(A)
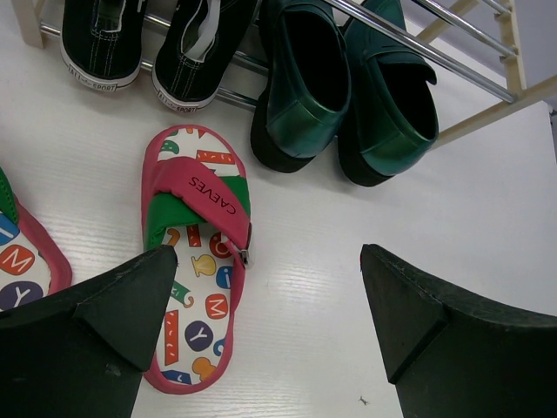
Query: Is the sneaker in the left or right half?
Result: Left
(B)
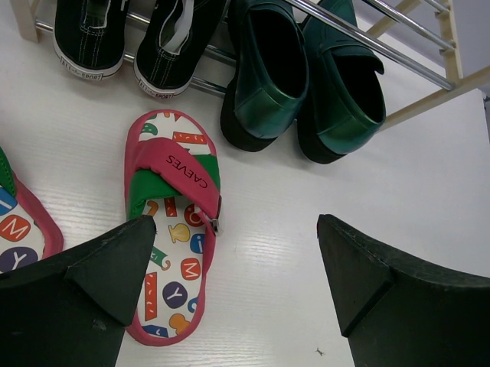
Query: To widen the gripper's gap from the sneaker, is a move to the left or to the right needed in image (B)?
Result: Right
